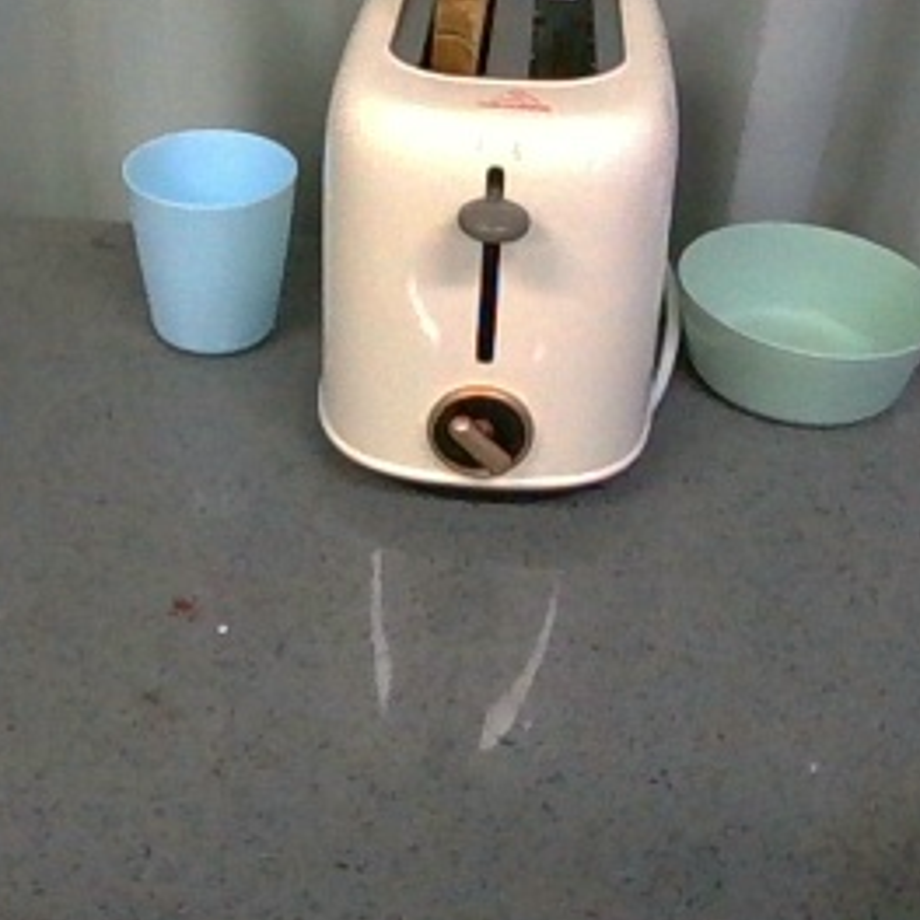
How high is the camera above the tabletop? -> roughly 34.1 centimetres
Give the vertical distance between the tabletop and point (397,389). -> roughly 5.9 centimetres
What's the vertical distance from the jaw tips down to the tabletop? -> roughly 27.1 centimetres
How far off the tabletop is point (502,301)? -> roughly 10.3 centimetres
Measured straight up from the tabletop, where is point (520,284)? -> roughly 11.0 centimetres
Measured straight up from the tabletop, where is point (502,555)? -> roughly 0.0 centimetres
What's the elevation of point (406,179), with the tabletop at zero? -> roughly 14.5 centimetres
